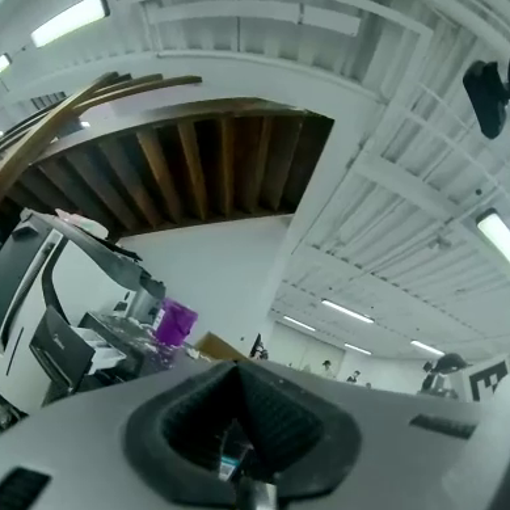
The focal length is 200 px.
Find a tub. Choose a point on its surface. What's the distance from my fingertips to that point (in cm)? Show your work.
Where the fingertips would meet: at (246, 354), depth ≈ 11.0 cm
Tub: at (176, 320), depth ≈ 73.5 cm
Ahead = object depth − fingertip depth = 73.5 − 11.0 = 62.5 cm
Right of the fingertips ≈ -22.9 cm
Down from the fingertips ≈ 16.9 cm
Total distance = √(ahead² + right² + down²) = √(62.5² + (-22.9)² + 16.9²) = 68.7 cm
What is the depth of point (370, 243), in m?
2.21
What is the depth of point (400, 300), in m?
2.85
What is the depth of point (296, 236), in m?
2.43
